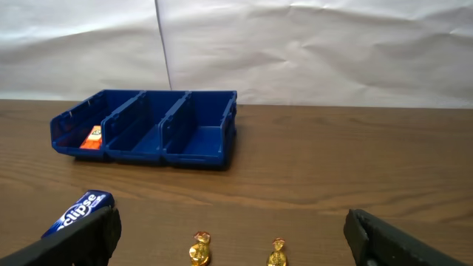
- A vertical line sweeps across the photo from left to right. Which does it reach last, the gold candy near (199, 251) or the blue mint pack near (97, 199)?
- the gold candy
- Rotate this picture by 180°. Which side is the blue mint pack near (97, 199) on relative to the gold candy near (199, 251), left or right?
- right
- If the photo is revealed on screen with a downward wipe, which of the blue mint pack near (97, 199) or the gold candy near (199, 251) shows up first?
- the blue mint pack
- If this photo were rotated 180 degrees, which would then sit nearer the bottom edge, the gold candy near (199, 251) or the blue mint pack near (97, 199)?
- the blue mint pack
